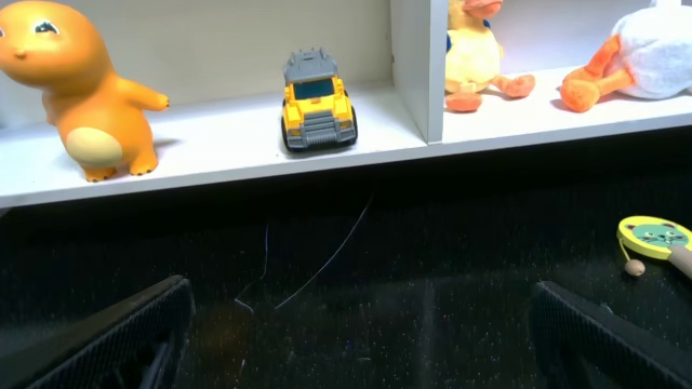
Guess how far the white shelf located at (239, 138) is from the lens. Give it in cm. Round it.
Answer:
34
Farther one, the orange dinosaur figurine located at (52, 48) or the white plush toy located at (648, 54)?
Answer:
white plush toy
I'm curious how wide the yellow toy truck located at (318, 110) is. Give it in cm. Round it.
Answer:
5
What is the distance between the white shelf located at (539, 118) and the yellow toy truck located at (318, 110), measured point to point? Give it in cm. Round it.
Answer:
19
